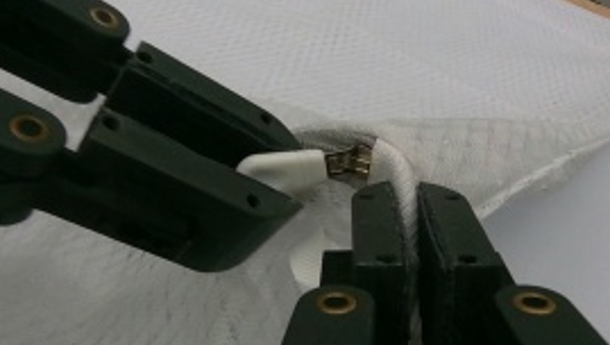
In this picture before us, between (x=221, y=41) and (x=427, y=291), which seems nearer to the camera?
(x=427, y=291)

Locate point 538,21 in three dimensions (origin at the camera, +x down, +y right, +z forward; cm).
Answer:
(-11.9, 18.4, 37.4)

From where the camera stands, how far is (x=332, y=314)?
0.07 m

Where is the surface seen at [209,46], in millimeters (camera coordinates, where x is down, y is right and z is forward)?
(-72, -53, 295)

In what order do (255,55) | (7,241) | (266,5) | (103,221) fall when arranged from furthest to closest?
(266,5), (255,55), (7,241), (103,221)

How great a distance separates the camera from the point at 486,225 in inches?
8.59

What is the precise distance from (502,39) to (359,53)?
0.378 ft

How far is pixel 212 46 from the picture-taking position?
0.29 m

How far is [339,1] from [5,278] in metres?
0.27

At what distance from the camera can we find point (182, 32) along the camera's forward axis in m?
0.30

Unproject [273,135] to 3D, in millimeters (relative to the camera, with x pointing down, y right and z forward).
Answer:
(-10, -8, 134)

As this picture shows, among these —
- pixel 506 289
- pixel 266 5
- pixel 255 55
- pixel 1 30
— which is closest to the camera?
pixel 506 289

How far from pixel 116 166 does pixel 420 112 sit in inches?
8.32

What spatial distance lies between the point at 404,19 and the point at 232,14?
0.391ft

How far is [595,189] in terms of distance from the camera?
244 millimetres

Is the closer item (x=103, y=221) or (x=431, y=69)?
(x=103, y=221)

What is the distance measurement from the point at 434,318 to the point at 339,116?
191 millimetres

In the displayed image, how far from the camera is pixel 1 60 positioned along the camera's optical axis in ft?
0.41

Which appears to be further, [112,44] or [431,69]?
[431,69]

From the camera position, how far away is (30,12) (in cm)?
11.7

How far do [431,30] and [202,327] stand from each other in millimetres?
261

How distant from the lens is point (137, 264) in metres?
0.19

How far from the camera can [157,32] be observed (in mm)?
299
